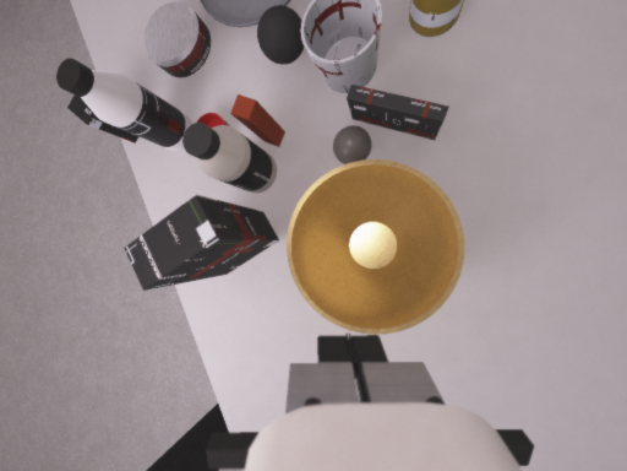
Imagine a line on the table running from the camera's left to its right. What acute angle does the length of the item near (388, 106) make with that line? 21°
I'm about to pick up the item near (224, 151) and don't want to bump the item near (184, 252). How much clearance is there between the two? 1.0 in
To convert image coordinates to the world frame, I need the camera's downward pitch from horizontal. 75°
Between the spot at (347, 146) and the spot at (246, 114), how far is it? 4.2 in
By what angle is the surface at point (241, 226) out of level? 90°
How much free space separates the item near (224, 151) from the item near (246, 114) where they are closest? 0.5 in
